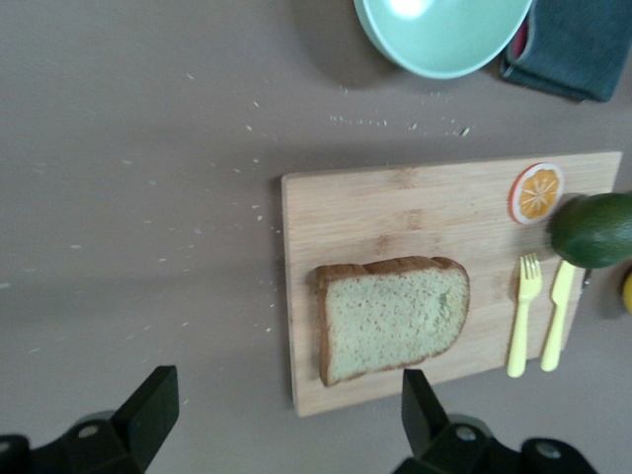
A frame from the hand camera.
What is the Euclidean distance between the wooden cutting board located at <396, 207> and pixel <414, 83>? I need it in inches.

That's roughly 3.8 in.

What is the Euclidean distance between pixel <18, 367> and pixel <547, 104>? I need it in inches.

That's roughly 19.0 in.

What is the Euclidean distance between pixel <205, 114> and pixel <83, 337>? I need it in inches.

That's roughly 7.7 in.

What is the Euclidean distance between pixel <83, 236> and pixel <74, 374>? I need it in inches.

That's roughly 4.7 in.

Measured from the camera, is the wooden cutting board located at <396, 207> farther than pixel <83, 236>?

Yes.

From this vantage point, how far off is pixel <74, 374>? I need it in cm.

Pixel <74, 374> sits about 30.3 cm away.

